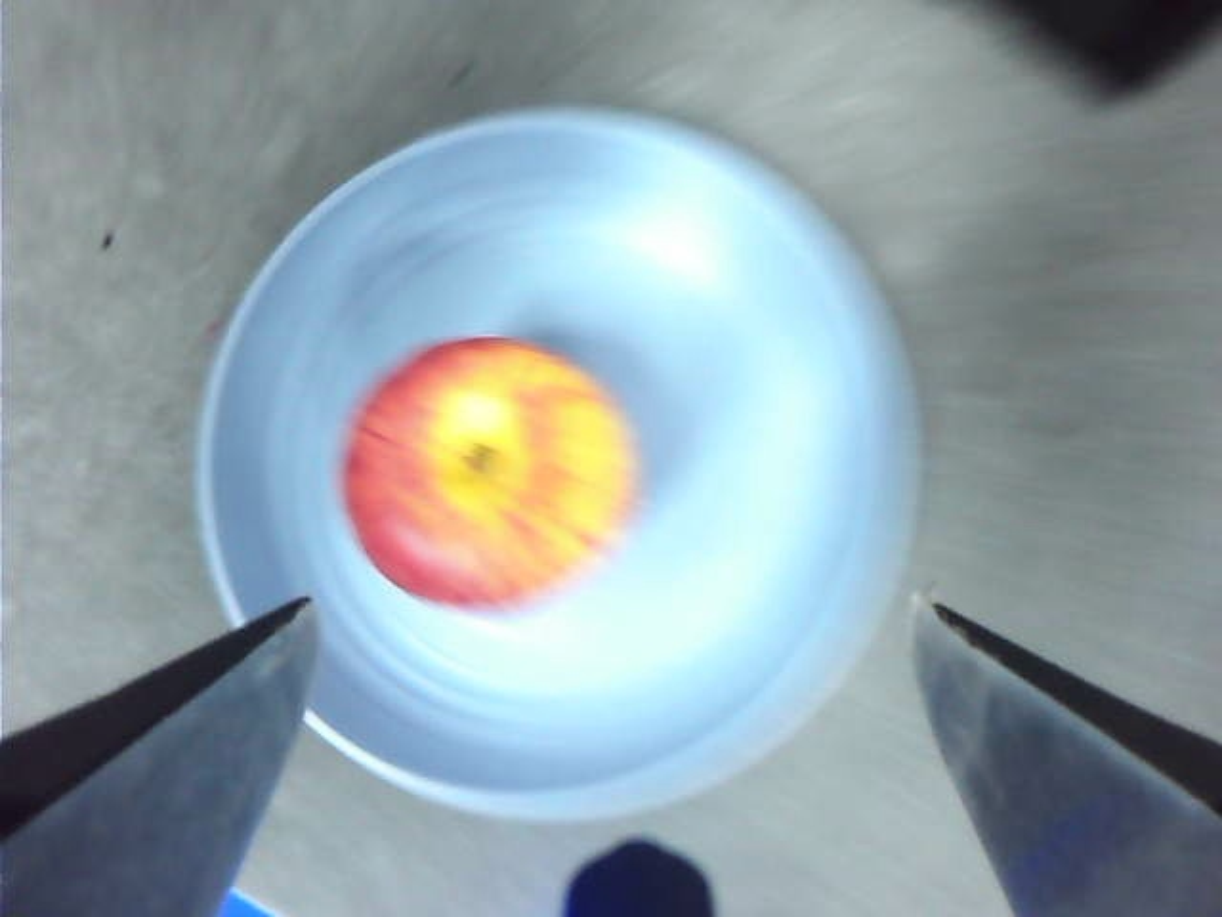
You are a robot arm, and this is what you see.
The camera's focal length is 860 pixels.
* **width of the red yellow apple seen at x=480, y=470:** 2.6in
